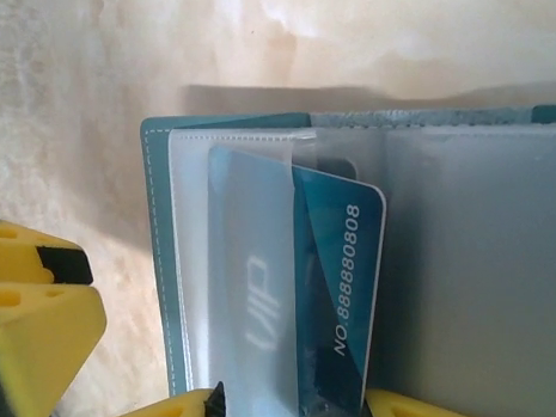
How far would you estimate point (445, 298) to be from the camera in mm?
79

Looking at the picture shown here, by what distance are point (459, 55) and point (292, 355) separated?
64 mm

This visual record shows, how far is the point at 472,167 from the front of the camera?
7.2 cm

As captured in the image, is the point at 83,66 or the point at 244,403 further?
the point at 83,66

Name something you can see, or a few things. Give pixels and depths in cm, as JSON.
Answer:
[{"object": "blue credit card", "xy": [334, 289], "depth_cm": 8.6}]

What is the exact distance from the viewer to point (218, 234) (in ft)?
0.368

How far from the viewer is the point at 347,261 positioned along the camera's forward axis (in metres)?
0.083

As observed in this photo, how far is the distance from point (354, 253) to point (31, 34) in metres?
0.243

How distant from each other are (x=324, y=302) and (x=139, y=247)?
0.387ft

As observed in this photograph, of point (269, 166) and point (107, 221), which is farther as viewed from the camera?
point (107, 221)

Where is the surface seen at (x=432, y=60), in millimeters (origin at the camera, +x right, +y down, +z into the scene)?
(27, -26, 82)

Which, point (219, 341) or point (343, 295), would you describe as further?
point (219, 341)

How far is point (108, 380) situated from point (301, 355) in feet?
0.606

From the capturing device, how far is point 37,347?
11.7cm

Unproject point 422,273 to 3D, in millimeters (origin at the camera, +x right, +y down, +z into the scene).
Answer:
(25, 11, 82)

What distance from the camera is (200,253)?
4.73 inches

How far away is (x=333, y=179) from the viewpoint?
0.270 feet

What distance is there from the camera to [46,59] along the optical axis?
0.784 feet
